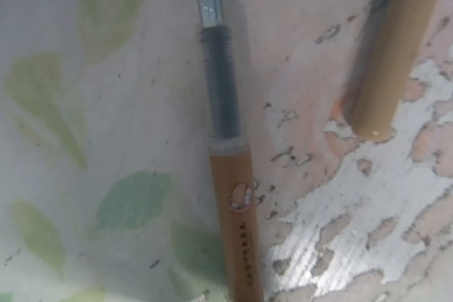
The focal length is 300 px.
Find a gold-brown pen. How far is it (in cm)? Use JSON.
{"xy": [229, 145], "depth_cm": 8.2}
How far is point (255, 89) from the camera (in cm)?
8.7
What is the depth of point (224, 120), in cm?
8.1
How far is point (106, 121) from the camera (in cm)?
8.8
